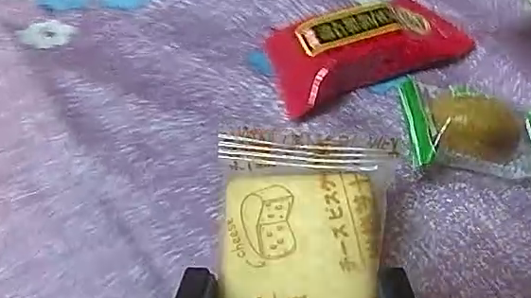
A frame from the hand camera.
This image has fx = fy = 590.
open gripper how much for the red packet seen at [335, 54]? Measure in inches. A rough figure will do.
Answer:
1 in
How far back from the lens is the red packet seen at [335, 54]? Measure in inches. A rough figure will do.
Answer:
7 in
